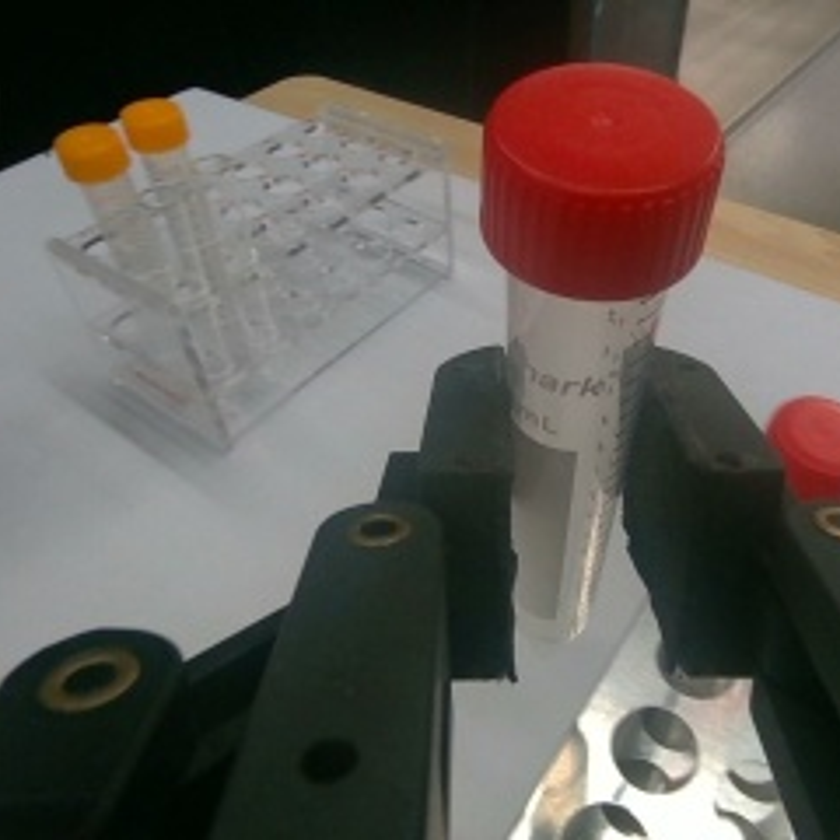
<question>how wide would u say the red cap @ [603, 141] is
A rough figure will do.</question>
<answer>Around 2 cm across.</answer>
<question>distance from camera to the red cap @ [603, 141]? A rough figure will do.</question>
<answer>Close to 6 cm.</answer>
